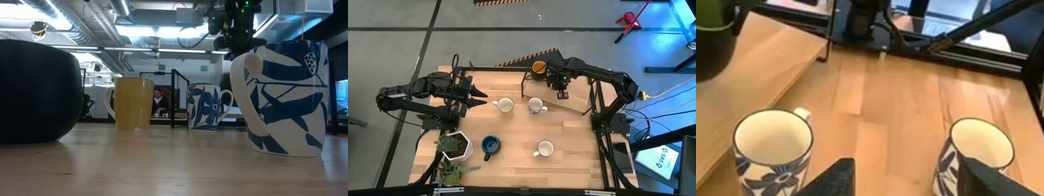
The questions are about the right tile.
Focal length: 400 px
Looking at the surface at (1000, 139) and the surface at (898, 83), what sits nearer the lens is the surface at (1000, 139).
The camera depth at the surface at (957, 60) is 82.3 centimeters.
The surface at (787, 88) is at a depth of 61.9 centimeters.
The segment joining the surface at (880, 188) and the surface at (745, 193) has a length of 18.5 centimeters.
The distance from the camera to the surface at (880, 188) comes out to 55.0 centimeters.
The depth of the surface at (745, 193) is 45.9 centimeters.
